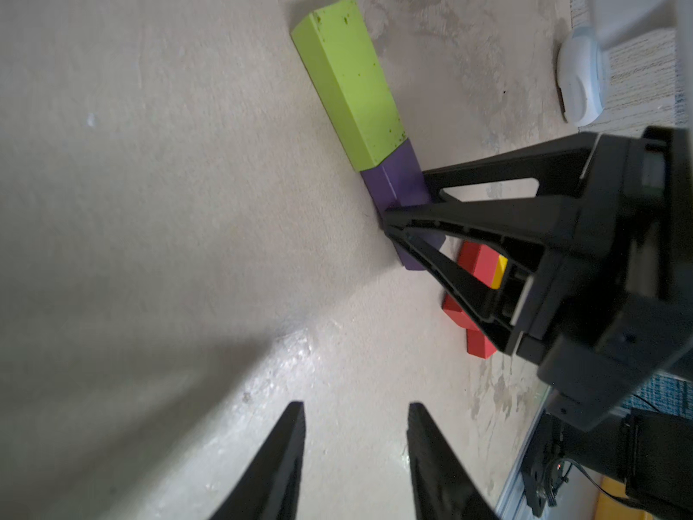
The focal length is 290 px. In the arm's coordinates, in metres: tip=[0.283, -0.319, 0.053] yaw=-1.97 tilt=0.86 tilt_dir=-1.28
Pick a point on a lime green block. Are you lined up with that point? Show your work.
Lime green block: at (331, 38)
Spot straight below the gripper: (301, 382)
Offset right in the image ≈ 0.001 m
Offset up in the image ≈ 0.131 m
Image right, in the arm's axes = (cos(yaw), sin(yaw)) = (cos(-1.97), sin(-1.97)) = (-0.389, -0.921)
Image up, in the arm's axes = (-sin(yaw), cos(yaw)) = (0.921, -0.389)
Move = offset right * image right + offset up * image up = 0.001 * (-0.389, -0.921) + 0.131 * (0.921, -0.389) = (0.120, -0.052) m
Goal = tip + move = (0.283, -0.319) + (0.120, -0.052) = (0.403, -0.371) m
Distance to move = sqrt(0.120^2 + (-0.052)^2) = 0.131 m
Lined up (within 0.02 m)? 0.131 >= 0.02, so no
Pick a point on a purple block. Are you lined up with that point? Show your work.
Purple block: at (394, 181)
Spot straight below the gripper: (301, 382)
Offset right in the image ≈ 0.040 m
Offset up in the image ≈ 0.084 m
Image right, in the arm's axes = (cos(yaw), sin(yaw)) = (cos(-1.97), sin(-1.97)) = (-0.389, -0.921)
Image up, in the arm's axes = (-sin(yaw), cos(yaw)) = (0.921, -0.389)
Move = offset right * image right + offset up * image up = 0.040 * (-0.389, -0.921) + 0.084 * (0.921, -0.389) = (0.062, -0.070) m
Goal = tip + move = (0.283, -0.319) + (0.062, -0.070) = (0.345, -0.389) m
Distance to move = sqrt(0.062^2 + (-0.070)^2) = 0.094 m
Lined up (within 0.02 m)? 0.094 >= 0.02, so no
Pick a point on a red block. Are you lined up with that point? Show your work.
Red block: at (478, 345)
Spot straight below the gripper: (301, 382)
Offset right in the image ≈ 0.147 m
Offset up in the image ≈ -0.011 m (as if seen from straight overhead; perspective puts the point's pixel above the landing spot)
Image right, in the arm's axes = (cos(yaw), sin(yaw)) = (cos(-1.97), sin(-1.97)) = (-0.389, -0.921)
Image up, in the arm's axes = (-sin(yaw), cos(yaw)) = (0.921, -0.389)
Move = offset right * image right + offset up * image up = 0.147 * (-0.389, -0.921) + (-0.011) * (0.921, -0.389) = (-0.067, -0.131) m
Goal = tip + move = (0.283, -0.319) + (-0.067, -0.131) = (0.216, -0.450) m
Distance to move = sqrt((-0.067)^2 + (-0.131)^2) = 0.147 m
Lined up (within 0.02 m)? 0.147 >= 0.02, so no
